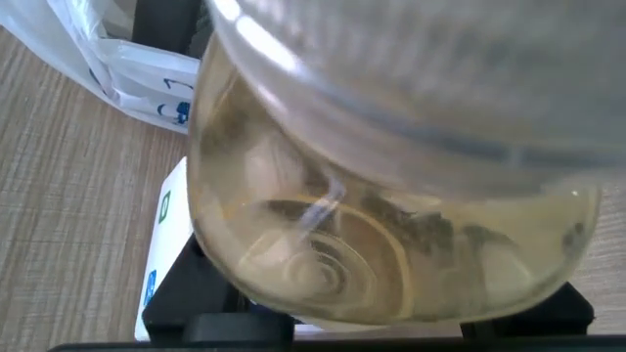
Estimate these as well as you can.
Operator: What's the distance to the spot at pixel column 598, row 267 from the camera position (inches)? Roughly is fine. Leave out the unit.
Robot: 9
